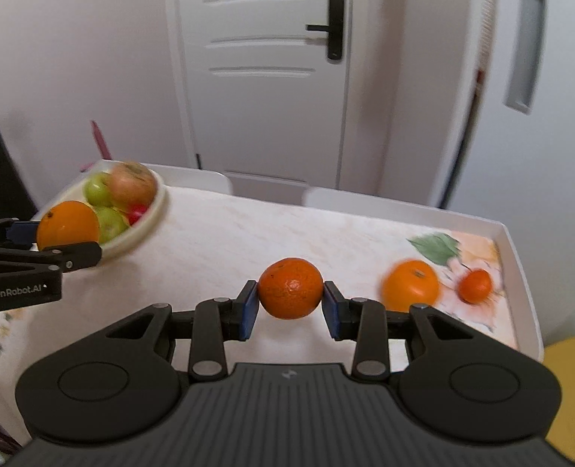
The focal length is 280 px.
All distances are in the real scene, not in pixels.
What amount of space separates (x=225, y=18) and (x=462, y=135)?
3.624ft

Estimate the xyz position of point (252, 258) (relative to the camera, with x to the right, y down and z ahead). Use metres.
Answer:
(-0.038, 0.028, 0.305)

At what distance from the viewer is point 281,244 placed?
321 millimetres

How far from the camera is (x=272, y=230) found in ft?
1.106

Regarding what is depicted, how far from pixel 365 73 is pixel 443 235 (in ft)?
2.922

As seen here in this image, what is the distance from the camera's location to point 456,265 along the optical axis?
0.292 meters

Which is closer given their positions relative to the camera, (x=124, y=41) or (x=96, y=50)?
(x=96, y=50)

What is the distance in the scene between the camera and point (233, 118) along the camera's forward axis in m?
1.238

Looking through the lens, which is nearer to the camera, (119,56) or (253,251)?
(253,251)

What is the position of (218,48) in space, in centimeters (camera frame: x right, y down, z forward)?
(-30.6, -81.3, 100.9)

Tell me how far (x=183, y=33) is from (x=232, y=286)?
1272 mm

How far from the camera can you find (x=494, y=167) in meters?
0.313

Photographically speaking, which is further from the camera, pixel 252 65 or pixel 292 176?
pixel 292 176

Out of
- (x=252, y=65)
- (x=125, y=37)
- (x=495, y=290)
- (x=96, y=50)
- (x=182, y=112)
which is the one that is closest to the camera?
(x=495, y=290)

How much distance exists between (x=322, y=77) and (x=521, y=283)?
1.047 meters

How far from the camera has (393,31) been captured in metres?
0.787

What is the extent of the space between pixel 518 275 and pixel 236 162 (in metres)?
1.360

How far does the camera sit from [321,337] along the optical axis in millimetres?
236

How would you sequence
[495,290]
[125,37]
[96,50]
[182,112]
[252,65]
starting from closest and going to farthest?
[495,290], [96,50], [125,37], [252,65], [182,112]

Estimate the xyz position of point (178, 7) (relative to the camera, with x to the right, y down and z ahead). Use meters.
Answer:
(-0.502, -1.025, 0.885)

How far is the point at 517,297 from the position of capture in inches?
8.81

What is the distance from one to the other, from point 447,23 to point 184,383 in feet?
1.613

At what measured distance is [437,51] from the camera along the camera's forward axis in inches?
13.55
